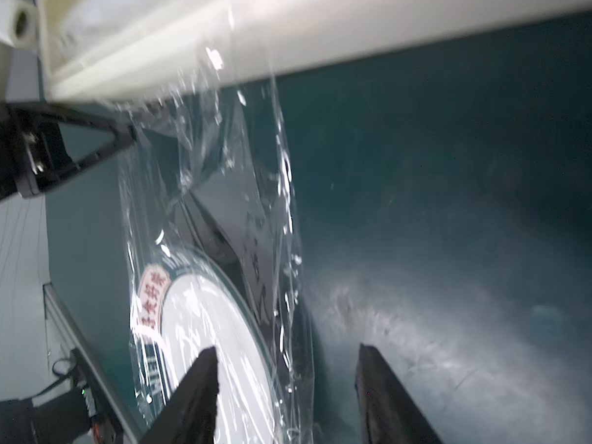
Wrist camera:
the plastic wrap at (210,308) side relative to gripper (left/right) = left
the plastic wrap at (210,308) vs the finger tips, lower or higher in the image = higher
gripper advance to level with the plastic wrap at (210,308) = 0.120m
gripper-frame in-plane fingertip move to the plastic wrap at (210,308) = left: 0.052m and down: 0.100m
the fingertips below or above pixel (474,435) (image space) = above
